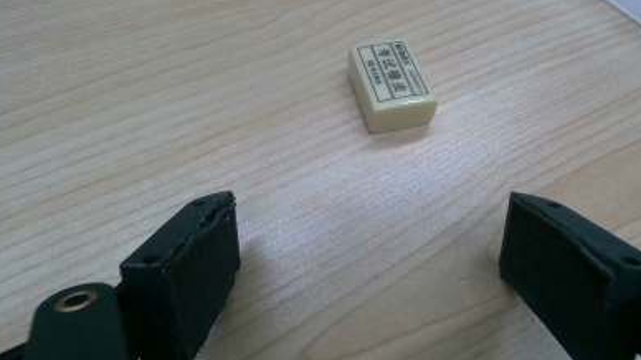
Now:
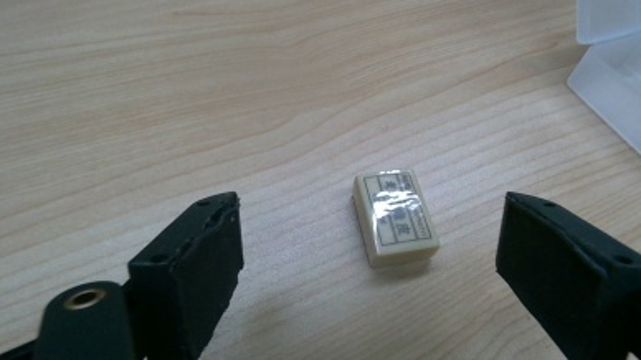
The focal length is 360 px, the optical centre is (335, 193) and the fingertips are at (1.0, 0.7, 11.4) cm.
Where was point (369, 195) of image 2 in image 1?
[363, 62]
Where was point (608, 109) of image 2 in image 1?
out of view
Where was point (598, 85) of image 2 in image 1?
out of view
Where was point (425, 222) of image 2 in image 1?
[420, 79]
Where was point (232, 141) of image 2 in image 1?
[224, 37]
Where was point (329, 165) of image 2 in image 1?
[323, 52]
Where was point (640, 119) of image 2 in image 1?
out of view
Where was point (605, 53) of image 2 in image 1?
out of view
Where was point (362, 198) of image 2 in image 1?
[357, 67]
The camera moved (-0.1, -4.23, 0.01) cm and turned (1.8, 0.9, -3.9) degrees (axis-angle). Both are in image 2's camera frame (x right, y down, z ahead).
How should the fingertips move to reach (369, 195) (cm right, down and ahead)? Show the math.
Match in image 1: (363, 62)
Lens distortion: small
Without the rotation = (363, 62) rotated by (-1.8, -0.9, 3.9) degrees = (365, 77)
Shift in y = 77 - 195 = -118 px
Pixels from centre = 77 - 193 = -116 px
Depth = (focal length * move down - pixels from centre * move ahead) / shift = (360 * (-4.23) - (-116) * 0.01) / (-118) = (-1522.8 - (-1.16)) / (-118) = -1521.64 / (-118) = 12.9 cm
Right of the camera = (x - centre x) * depth / focal length = (369 - 335) * 12.9 / 360 = 1.2 cm
Down from the camera = (y - centre y) * depth / focal length = (195 - 193) * 12.9 / 360 = 0.1 cm
Offset = (right, down, depth) - fingertips = (1.2, 0.1, 12.9) - (1.0, 0.7, 11.4) = (0.2, -0.6, 1.5) cm
Would closing now pinch that exact spot? no
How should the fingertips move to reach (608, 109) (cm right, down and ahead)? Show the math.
Match in image 1: out of view, so can't triangulate
Depth by eye ~ 16.5 cm
Right of the camera ~ 12.7 cm
Down from the camera ~ -3.9 cm
Offset = (right, down, depth) - fingertips = (12.7, -3.9, 16.5) - (1.0, 0.7, 11.4) = (11.7, -4.6, 5.1) cm
Would closing now pinch that exact spot? no
